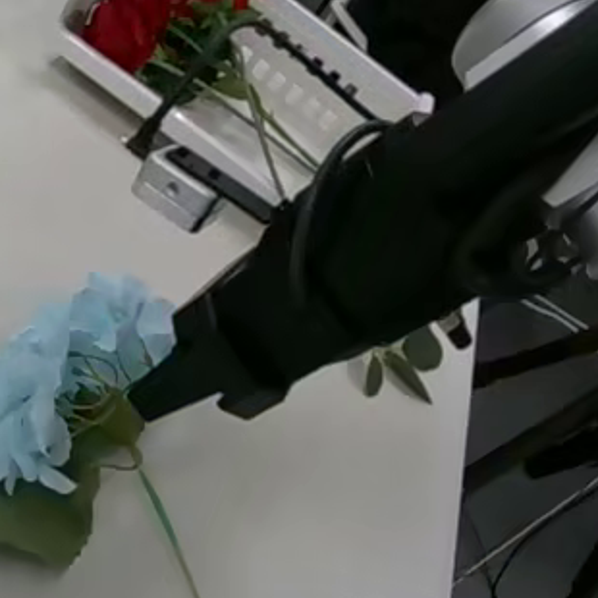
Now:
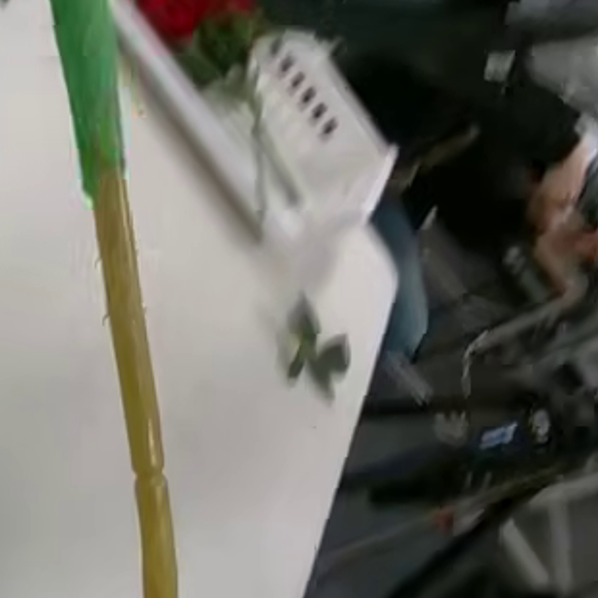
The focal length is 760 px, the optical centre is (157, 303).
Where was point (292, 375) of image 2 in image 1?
[371, 389]
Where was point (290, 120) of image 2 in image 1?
[302, 98]
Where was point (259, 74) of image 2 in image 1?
[255, 62]
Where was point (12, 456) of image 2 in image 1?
out of view
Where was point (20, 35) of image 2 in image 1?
out of view
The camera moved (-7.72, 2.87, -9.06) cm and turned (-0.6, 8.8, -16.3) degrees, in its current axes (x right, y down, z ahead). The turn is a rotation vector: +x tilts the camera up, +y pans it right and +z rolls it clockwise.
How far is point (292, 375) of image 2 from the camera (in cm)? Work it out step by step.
Same point in image 1: (371, 389)
Lens distortion: small
Without the rotation = (371, 389) rotated by (0.6, -8.8, 16.3) degrees = (220, 417)
Shift in x = 220 - 292 = -72 px
Pixels from centre = 220 - 157 = 63 px
Depth = (focal length * move right - pixels from centre * move ahead) / shift = (760 * (-7.72) - 63 * (-9.06)) / (-72) = (-5867.2 - (-570.78)) / (-72) = -5296.42 / (-72) = 73.6 cm
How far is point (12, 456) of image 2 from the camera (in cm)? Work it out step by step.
Same point in image 1: out of view, so can't triangulate
Depth ~ 44.3 cm
